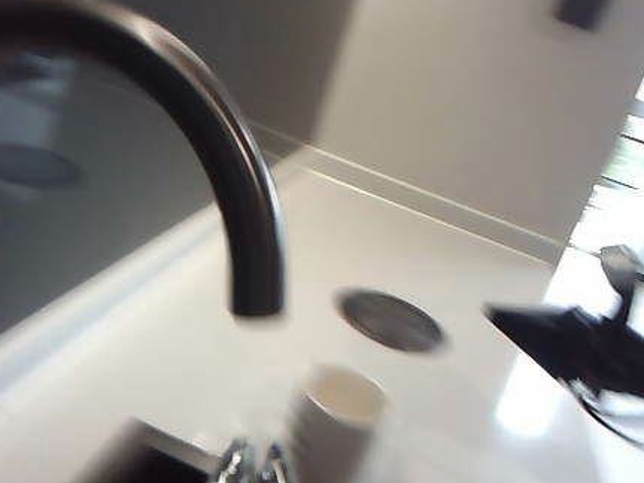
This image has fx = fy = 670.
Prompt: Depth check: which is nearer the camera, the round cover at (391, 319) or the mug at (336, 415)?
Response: The mug

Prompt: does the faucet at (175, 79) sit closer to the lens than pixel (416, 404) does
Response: Yep

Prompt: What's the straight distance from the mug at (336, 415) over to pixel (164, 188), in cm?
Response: ~40.4cm

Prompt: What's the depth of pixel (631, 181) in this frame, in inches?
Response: ~120.5in

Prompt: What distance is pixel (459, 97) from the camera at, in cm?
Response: ~149.8cm

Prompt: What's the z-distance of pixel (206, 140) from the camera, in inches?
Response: ~10.3in

